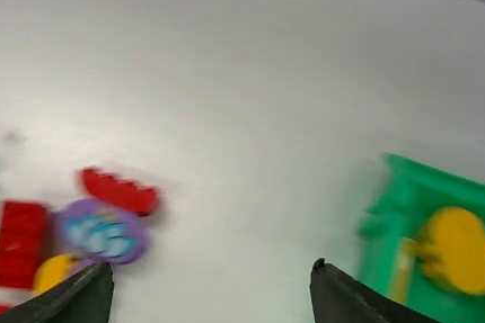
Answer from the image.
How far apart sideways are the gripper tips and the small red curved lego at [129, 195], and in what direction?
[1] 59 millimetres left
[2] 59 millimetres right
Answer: 1
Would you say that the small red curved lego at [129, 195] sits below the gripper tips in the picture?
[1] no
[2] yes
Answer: 1
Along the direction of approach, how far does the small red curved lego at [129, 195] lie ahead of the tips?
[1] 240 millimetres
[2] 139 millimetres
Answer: 2
